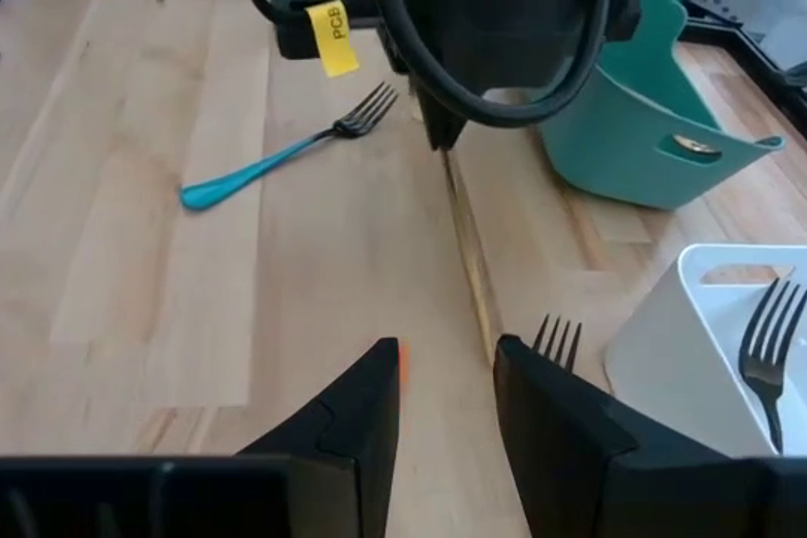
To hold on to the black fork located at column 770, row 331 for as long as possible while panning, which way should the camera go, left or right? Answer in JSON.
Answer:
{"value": "right"}
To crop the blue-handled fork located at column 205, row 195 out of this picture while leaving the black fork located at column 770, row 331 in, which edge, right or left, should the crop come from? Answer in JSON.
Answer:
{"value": "left"}
